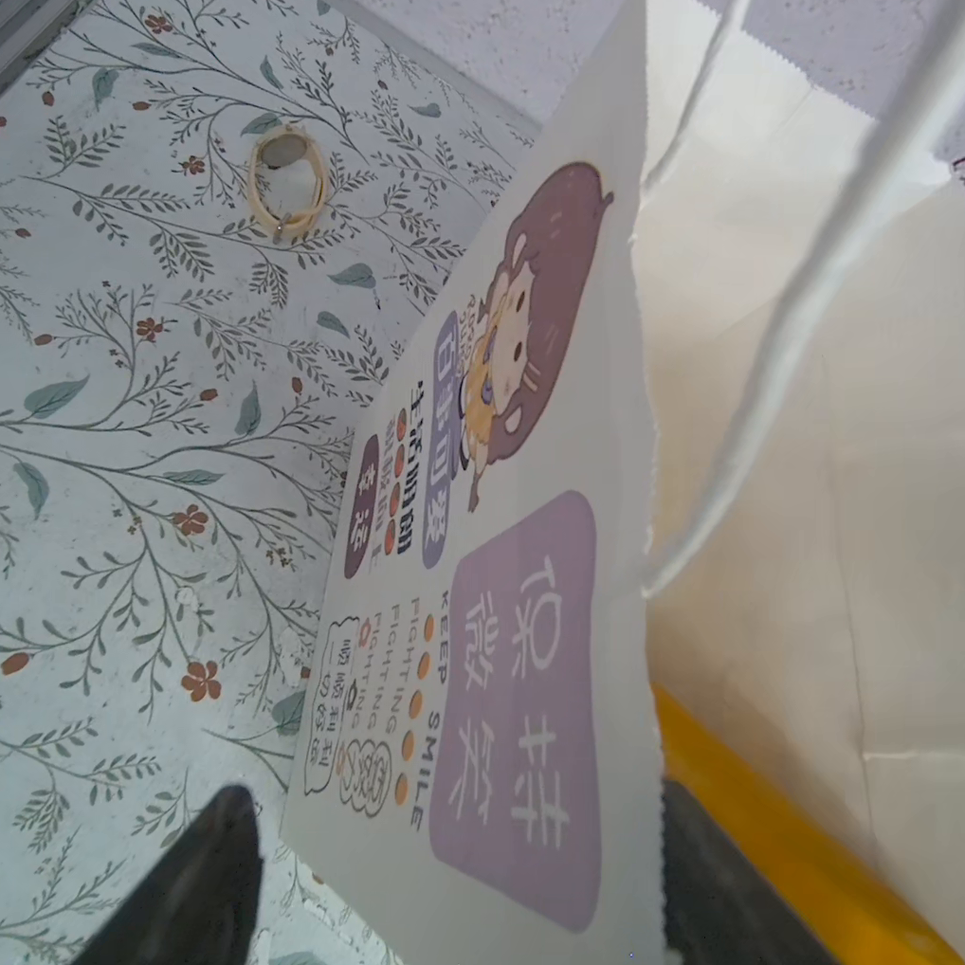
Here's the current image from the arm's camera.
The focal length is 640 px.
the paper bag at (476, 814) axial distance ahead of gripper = 1.8 cm.
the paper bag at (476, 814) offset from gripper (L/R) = 0.5 cm to the right.
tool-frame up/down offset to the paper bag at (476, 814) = 2.3 cm down.
